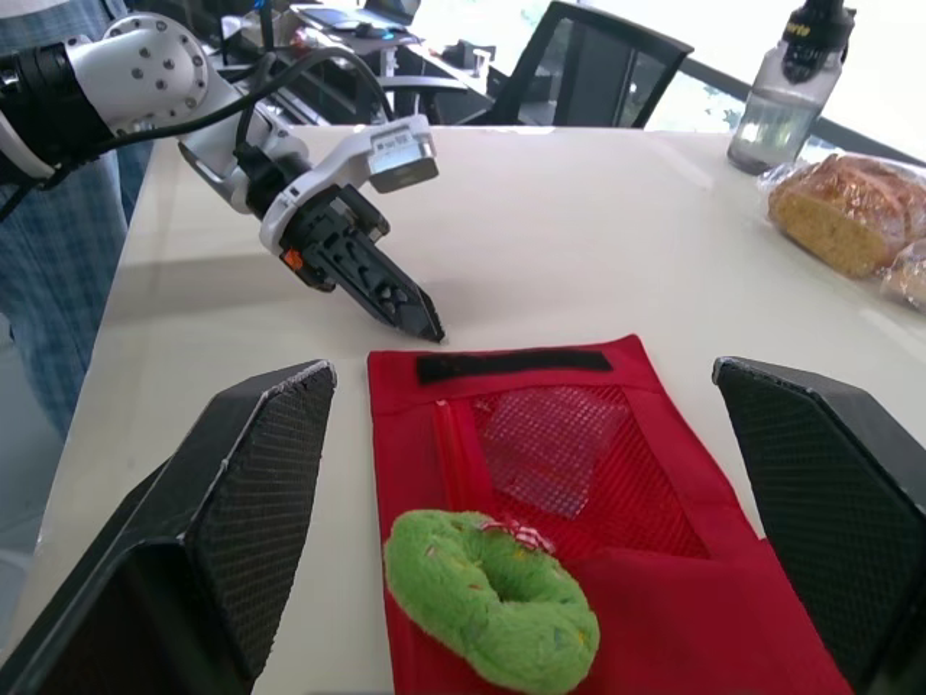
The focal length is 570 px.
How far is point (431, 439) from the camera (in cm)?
29.9
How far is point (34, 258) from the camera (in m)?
0.692
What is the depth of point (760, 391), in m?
0.088
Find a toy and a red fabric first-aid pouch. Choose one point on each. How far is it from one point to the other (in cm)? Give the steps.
Toy: pixel (497, 600), depth ≈ 18.9 cm
Red fabric first-aid pouch: pixel (567, 442), depth ≈ 30.0 cm
Gap in the image plane ≈ 5.6 cm
Depth gap = 30.0 − 18.9 = 11.1 cm
Straight-line distance = √(gap in the image plane² + depth gap²) = √(5.6² + 11.1²) = 12.4 cm
